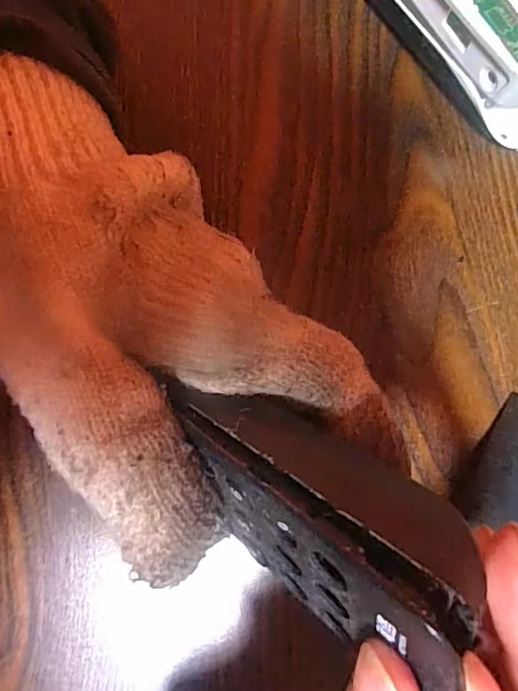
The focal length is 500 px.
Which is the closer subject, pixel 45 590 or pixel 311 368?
pixel 311 368

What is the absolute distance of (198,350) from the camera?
0.393ft

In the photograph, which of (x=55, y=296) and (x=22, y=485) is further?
(x=22, y=485)

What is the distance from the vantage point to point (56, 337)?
0.112m

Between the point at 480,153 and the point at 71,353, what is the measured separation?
8.29 inches

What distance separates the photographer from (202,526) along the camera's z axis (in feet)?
0.382

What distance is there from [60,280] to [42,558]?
169mm

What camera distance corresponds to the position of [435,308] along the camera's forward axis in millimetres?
227

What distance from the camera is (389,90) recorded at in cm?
22.8

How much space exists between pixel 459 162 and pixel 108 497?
20.9cm

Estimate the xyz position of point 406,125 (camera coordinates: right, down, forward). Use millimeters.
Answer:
(74, -112, 227)

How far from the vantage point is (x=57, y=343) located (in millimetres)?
112

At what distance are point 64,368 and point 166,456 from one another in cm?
2.9

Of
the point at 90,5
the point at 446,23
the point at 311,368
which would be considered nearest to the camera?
the point at 311,368

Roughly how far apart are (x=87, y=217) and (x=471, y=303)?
0.179 m

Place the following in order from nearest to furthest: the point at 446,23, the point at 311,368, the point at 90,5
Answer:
the point at 311,368
the point at 446,23
the point at 90,5

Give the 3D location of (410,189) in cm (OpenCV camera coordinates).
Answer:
(7.4, -7.9, 22.8)

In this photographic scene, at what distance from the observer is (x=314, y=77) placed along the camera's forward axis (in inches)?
9.22

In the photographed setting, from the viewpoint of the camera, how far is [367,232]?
0.230m

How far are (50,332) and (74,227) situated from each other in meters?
0.024

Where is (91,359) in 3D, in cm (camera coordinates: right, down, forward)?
(-3.6, 0.1, 11.2)

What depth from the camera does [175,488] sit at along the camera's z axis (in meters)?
0.113

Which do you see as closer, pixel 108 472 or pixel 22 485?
pixel 108 472
